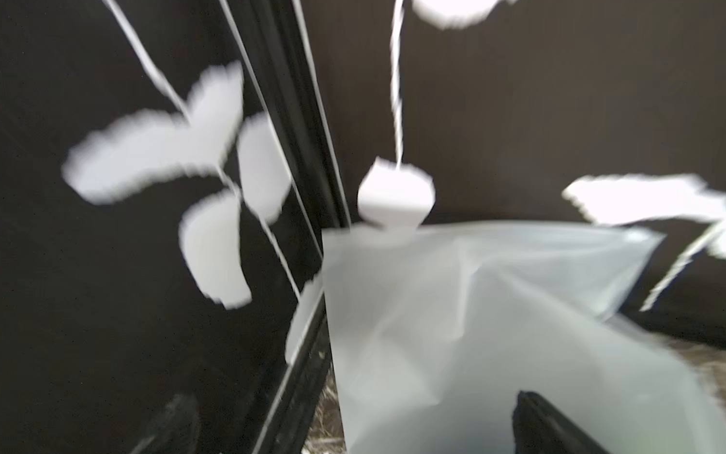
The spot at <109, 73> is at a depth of 0.142 m.
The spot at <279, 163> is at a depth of 0.277 m.
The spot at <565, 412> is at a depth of 0.210 m.
